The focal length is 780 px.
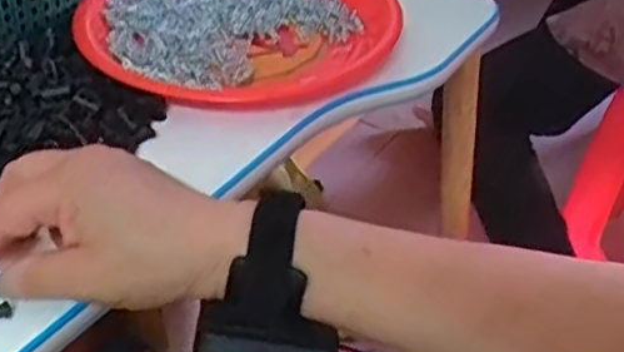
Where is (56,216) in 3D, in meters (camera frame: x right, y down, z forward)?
(-0.112, 0.018, 0.352)

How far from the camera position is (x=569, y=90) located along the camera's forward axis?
1.09m

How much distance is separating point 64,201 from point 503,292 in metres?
0.20

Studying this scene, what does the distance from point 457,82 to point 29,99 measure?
48.9 cm

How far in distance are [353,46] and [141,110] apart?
165mm

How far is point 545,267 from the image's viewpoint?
35.8 centimetres

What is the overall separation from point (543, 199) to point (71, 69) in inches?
26.43

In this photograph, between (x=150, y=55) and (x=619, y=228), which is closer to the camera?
(x=150, y=55)

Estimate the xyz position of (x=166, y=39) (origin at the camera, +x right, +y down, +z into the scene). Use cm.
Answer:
(-10.4, -9.8, 56.8)

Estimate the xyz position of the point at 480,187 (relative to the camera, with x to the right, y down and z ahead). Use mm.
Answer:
(222, 15, 1020)

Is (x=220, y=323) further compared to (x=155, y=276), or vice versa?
(x=220, y=323)

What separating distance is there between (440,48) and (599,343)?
1.448 ft

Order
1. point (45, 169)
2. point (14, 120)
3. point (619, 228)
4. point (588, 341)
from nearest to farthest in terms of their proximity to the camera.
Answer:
point (588, 341)
point (45, 169)
point (14, 120)
point (619, 228)

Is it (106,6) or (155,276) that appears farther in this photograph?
(106,6)

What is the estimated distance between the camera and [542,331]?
0.34m

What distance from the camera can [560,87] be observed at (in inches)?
43.20

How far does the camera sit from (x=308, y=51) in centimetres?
57.3

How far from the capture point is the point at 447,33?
2.324ft

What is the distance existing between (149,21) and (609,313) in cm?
39.8

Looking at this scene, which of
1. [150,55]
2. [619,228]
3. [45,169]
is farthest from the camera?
[619,228]

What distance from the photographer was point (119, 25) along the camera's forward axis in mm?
584

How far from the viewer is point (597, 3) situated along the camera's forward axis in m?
0.89

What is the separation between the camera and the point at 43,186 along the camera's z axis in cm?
36.1
